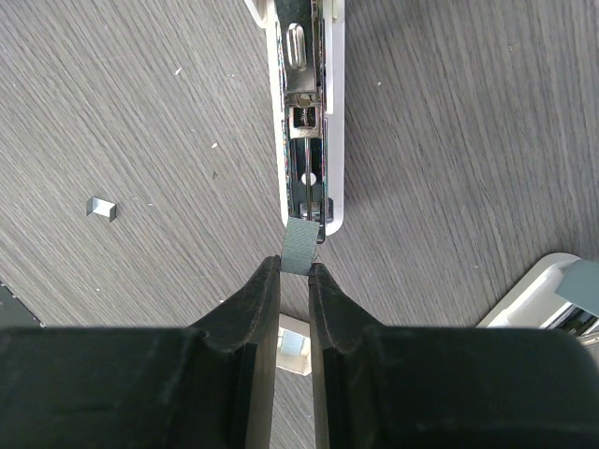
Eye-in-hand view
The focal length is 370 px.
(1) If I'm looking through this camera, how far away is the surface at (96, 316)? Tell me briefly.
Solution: Around 23.5 centimeters.
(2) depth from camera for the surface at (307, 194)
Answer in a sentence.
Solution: The camera is 14.3 centimeters from the surface at (307, 194).
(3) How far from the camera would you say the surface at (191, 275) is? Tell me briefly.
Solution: Somewhere near 21.0 centimeters.
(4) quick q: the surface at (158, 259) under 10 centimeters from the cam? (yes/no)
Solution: no
